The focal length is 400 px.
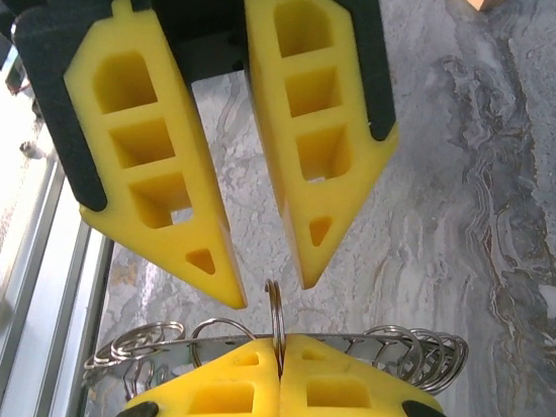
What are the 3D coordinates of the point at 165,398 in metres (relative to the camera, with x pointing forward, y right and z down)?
(0.066, -0.019, 0.032)

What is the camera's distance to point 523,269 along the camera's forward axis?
0.865 feet

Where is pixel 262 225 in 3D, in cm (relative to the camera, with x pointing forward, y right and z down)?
(28.0, -1.1, 1.2)

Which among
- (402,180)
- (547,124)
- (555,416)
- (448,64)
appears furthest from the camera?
(448,64)

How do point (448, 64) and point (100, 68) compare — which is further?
point (448, 64)

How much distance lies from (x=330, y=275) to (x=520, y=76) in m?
0.256

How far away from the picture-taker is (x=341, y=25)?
0.077 meters

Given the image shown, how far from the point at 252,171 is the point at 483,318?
0.187m

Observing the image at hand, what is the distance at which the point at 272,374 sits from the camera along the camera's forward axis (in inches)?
2.88

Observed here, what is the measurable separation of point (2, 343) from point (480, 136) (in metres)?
0.371

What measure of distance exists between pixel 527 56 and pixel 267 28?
1.245ft

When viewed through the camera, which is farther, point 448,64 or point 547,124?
point 448,64

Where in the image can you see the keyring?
[395,348]

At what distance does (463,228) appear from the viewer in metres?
0.278

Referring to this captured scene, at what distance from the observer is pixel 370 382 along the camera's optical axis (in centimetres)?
7.0

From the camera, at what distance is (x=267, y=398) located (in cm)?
6.5

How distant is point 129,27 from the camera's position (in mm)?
74

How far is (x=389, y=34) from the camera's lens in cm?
37.4
